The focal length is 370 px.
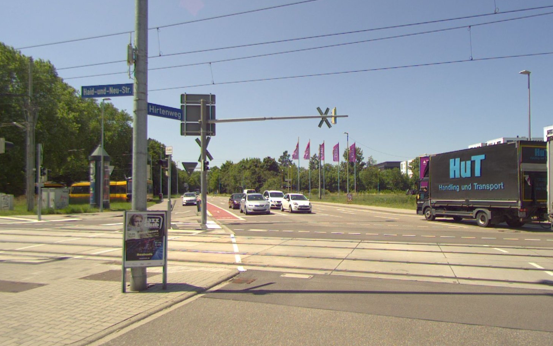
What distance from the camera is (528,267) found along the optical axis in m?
7.84

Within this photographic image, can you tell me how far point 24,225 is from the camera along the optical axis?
58.4 feet

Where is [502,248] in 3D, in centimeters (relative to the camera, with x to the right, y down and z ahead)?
(635, 203, 1024)

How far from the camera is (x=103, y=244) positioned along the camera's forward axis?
11.7 m

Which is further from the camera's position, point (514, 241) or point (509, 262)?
point (514, 241)

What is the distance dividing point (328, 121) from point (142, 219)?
16470 mm

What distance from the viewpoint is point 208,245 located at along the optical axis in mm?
11248

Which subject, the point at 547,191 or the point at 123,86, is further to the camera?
the point at 547,191

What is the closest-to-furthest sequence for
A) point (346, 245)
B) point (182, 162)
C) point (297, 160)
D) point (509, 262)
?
1. point (509, 262)
2. point (346, 245)
3. point (182, 162)
4. point (297, 160)

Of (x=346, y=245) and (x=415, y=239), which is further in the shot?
(x=415, y=239)

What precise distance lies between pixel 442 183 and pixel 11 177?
2088 inches

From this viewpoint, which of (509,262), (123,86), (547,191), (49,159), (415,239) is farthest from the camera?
(49,159)

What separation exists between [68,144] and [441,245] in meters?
56.8

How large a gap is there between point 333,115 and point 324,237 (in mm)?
10453

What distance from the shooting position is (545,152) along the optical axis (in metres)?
15.5

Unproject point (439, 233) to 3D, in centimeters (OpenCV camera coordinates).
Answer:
(602, 215, 1358)

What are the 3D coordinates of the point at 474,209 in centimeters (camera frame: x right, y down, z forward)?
(980, 171, 1810)

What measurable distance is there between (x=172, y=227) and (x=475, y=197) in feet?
46.9

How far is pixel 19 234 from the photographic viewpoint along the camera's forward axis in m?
14.4

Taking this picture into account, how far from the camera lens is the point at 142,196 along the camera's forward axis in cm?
629

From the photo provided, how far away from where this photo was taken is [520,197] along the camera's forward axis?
50.1ft

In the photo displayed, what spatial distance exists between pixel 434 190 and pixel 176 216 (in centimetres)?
1488

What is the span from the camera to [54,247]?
11.0 m
